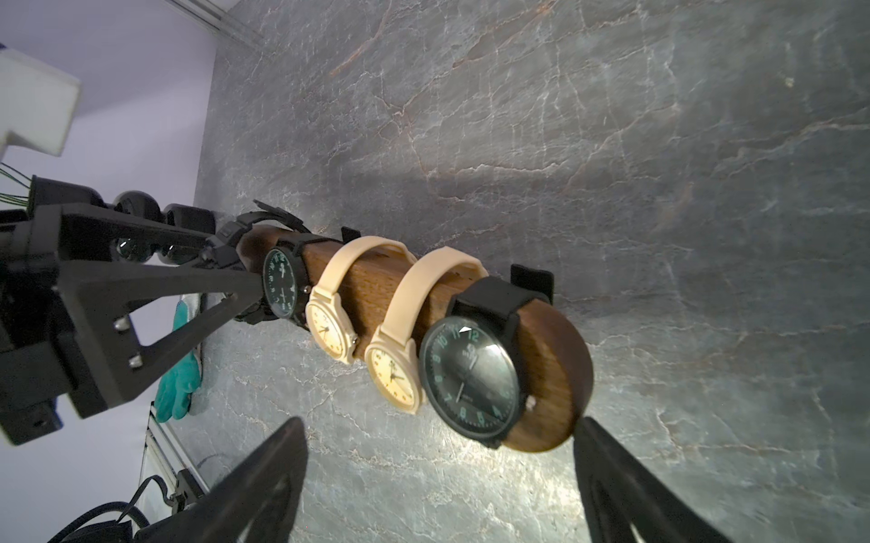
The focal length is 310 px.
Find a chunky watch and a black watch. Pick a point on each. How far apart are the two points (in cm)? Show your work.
Chunky watch: at (391, 351), depth ~ 11.9 cm
Black watch: at (472, 366), depth ~ 9.9 cm
Offset across the image ~ 2.9 cm
Depth offset = 11.9 - 9.9 = 2.0 cm
Straight-line distance = sqrt(offset across the image**2 + depth offset**2) = sqrt(2.9**2 + 2.0**2) = 3.5 cm
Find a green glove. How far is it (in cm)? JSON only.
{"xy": [182, 379], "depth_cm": 45.0}
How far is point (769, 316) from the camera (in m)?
0.125
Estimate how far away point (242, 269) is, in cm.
19.5
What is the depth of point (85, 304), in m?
0.120
